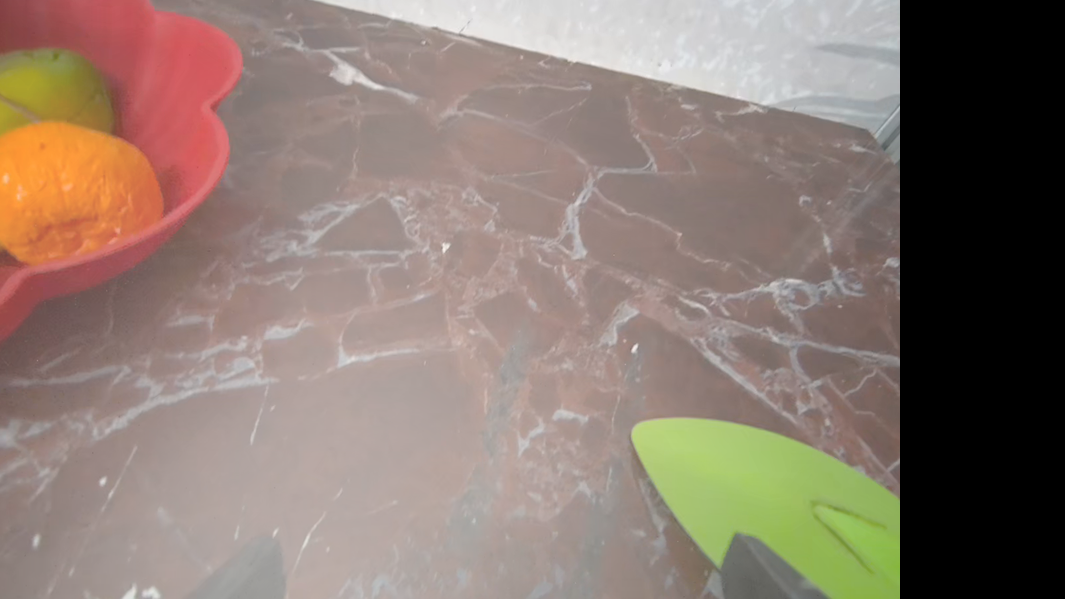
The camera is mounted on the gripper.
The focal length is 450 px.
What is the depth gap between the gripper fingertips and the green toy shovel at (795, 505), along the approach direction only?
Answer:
0.044m
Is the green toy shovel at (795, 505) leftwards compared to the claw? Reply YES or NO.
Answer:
NO
